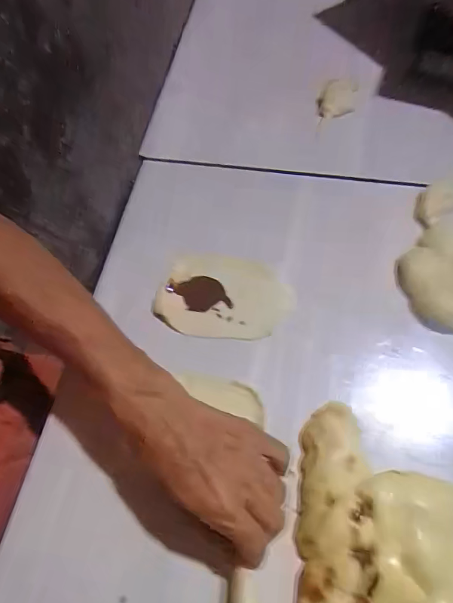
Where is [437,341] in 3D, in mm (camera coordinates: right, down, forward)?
(210, 40, 403)

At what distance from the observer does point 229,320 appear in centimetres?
42.7

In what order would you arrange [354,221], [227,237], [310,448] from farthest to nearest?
[227,237] > [354,221] > [310,448]

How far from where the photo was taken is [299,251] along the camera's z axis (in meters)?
0.621

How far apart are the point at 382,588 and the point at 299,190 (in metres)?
0.433

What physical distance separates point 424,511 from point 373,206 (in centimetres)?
35.8

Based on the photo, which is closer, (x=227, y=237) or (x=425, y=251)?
(x=425, y=251)

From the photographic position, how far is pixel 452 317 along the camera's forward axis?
41.7 centimetres

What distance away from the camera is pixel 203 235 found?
63.6 cm

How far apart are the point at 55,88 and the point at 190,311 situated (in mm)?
282

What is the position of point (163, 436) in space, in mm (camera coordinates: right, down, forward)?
(-45, 96, 286)

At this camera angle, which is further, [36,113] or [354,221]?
[354,221]

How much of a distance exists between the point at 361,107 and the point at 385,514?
0.540 metres

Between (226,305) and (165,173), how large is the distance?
23.8 centimetres

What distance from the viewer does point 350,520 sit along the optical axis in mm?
313

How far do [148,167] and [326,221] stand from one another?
260 mm

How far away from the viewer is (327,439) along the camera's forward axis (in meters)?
0.345

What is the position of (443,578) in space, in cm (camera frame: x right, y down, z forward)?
(15.9, 20.4, 29.9)

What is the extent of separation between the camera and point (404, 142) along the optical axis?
659 millimetres

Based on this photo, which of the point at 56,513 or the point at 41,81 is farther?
the point at 41,81

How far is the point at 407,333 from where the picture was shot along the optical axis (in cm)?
41.0

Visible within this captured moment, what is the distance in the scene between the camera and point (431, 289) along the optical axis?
1.384ft

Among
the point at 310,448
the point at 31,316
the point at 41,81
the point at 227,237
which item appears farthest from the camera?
the point at 227,237
